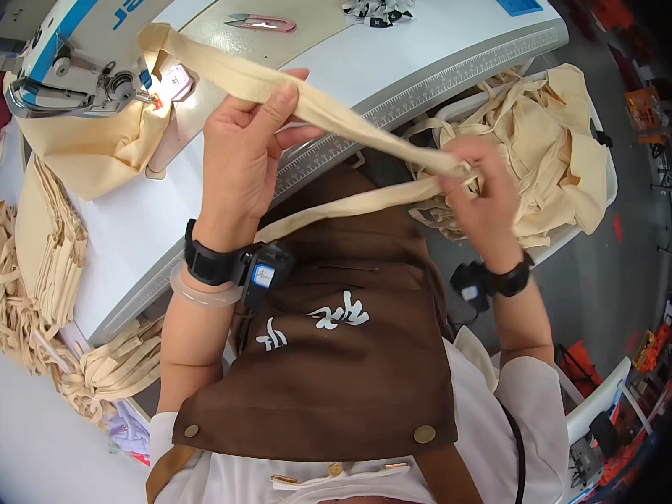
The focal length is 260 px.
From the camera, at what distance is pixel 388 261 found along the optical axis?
15.61 inches

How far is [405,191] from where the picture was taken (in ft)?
0.783

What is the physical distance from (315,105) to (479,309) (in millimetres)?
275

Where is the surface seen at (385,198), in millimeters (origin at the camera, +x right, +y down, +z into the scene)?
(50, -52, 250)

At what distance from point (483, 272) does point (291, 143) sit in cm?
23.0

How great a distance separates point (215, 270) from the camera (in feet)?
0.640

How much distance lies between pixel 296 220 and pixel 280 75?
0.619 feet

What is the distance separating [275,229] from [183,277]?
0.142m

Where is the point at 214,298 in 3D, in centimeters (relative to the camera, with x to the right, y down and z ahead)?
(-11.7, 4.6, 22.9)

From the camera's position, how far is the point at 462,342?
0.568 m

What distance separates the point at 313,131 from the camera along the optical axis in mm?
181

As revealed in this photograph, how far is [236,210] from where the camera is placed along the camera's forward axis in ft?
0.573

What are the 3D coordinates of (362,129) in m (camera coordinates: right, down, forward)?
(0.020, -0.083, 0.163)

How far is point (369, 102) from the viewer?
24.0cm

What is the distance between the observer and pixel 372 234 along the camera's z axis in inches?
16.56

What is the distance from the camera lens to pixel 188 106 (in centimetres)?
25.9
